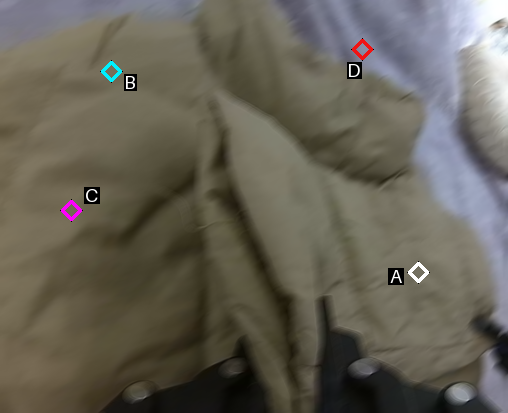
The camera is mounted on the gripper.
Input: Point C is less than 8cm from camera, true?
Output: No.
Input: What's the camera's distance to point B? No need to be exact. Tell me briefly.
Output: About 14cm from the camera.
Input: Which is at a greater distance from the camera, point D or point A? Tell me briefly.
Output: Point D, by depth.
